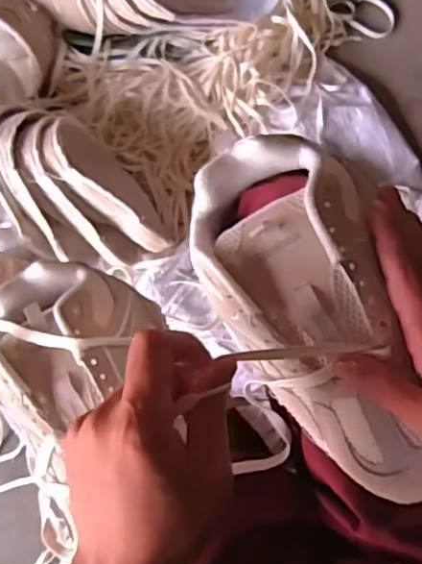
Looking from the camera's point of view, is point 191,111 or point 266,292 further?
point 191,111

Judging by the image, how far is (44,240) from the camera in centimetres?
91.7

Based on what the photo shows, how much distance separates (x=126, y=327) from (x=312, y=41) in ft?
2.10

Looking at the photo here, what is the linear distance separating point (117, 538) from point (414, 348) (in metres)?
0.19

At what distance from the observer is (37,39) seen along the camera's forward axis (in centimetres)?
94.8

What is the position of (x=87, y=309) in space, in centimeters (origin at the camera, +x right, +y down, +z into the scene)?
(-8.8, 2.1, 44.3)

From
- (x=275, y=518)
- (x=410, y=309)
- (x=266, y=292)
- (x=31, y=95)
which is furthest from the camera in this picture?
(x=31, y=95)

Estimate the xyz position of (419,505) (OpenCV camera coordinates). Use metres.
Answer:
(0.130, 0.140, 0.360)

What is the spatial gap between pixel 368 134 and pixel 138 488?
2.407 ft

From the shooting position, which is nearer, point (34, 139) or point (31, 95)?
point (34, 139)

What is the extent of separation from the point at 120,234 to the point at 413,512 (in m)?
0.62

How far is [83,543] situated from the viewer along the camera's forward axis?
301mm

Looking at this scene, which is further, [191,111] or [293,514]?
[191,111]

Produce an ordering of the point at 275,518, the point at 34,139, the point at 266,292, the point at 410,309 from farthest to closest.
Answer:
1. the point at 34,139
2. the point at 275,518
3. the point at 266,292
4. the point at 410,309

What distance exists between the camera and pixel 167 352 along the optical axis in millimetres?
299

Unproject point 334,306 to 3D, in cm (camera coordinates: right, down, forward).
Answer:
(7.3, 1.4, 35.0)

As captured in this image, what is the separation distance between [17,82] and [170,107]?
260 millimetres

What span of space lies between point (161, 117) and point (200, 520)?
29.84 inches

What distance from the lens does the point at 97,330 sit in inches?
17.35

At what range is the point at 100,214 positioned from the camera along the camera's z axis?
85.9cm

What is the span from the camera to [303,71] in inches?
35.45

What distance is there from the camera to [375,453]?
35.3cm

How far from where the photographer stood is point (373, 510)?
37.0 cm
